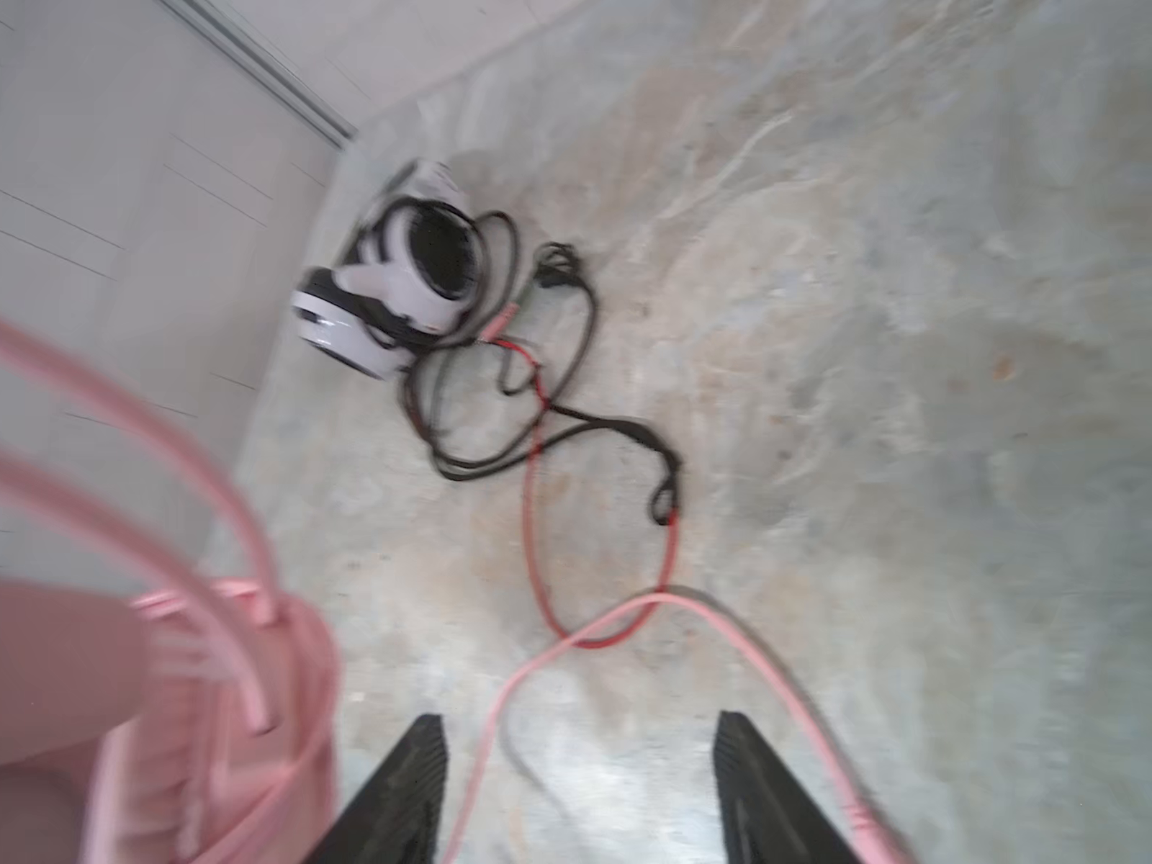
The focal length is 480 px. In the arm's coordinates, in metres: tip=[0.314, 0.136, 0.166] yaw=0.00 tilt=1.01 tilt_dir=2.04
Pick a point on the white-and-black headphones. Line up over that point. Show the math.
White-and-black headphones: pixel (389, 299)
Where the gripper would land: (777, 704)
Error right in the picture ~ -0.213 m
Error up in the picture ~ 0.251 m
Picture right, in the arm's axes = (cos(yaw), sin(yaw)) = (cos(0.00), sin(0.00)) = (1.000, 0.000)
Picture up, in the arm's axes = (-sin(yaw), cos(yaw)) = (0.000, 1.000)
Move = error right * picture right + error up * picture up = -0.213 * (1.000, 0.000) + 0.251 * (0.000, 1.000) = (-0.213, 0.251) m
Goal = tip + move = (0.314, 0.136) + (-0.213, 0.251) = (0.101, 0.387) m
Length of the move = sqrt((-0.213)**2 + 0.251**2) = 0.329 m
Lined up before the move (within 0.02 m)? 0.329 >= 0.02, so no
